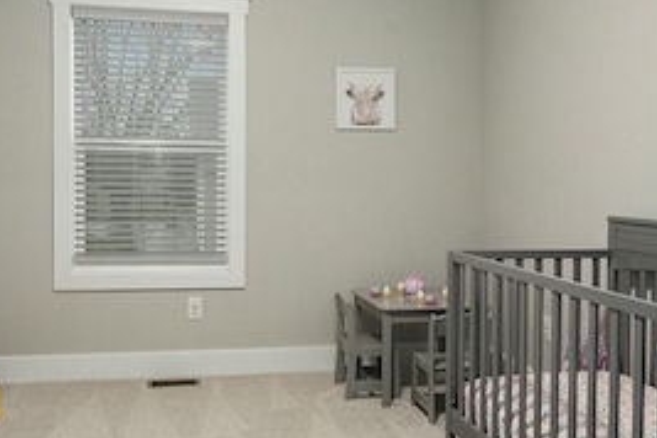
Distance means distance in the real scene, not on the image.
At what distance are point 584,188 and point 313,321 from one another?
163 cm

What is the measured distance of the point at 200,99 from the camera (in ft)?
12.6

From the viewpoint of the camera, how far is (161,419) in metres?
3.19

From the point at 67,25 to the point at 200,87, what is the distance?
0.76m

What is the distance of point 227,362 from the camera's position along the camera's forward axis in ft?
12.8

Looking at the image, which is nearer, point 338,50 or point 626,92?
point 626,92

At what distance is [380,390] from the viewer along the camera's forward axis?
3628mm

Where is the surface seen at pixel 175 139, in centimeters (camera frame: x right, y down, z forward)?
(-85, -44, 381)

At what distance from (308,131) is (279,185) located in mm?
350

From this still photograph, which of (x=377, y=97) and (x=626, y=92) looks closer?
(x=626, y=92)

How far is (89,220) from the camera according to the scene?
3.75 meters

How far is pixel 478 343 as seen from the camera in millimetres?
2704

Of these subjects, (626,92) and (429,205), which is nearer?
(626,92)

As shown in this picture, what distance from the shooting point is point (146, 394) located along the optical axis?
139 inches

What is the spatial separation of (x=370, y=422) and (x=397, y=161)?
1.54 metres

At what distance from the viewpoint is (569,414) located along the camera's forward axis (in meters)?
2.07

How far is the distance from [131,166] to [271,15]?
1.13 metres

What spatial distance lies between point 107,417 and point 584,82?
264 centimetres

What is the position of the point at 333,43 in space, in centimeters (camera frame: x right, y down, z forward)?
(2, -100, 396)

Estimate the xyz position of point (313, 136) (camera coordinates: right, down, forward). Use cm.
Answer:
(-9, -47, 397)

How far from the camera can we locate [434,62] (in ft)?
13.6
